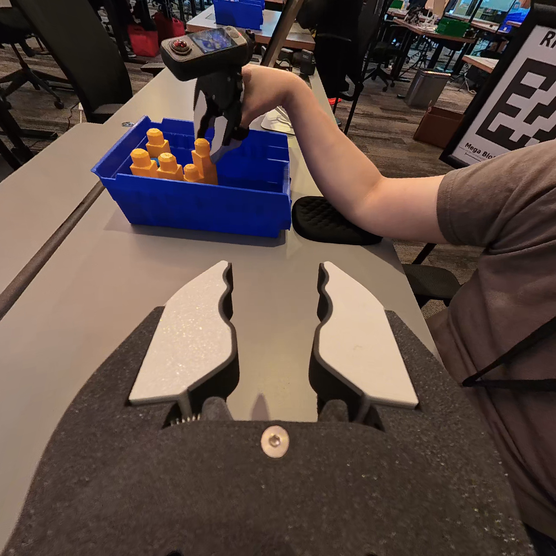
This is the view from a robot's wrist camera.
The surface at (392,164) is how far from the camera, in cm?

I'd say 225.4 cm.

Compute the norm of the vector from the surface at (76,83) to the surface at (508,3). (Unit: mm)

About 6750 mm, straight-line.

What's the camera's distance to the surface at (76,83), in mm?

Somewhere near 896 mm.

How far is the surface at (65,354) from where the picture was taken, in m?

About 0.274 m from the camera.

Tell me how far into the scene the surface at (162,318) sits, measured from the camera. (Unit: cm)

That's 8.6 cm.

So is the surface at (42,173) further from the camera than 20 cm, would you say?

Yes.

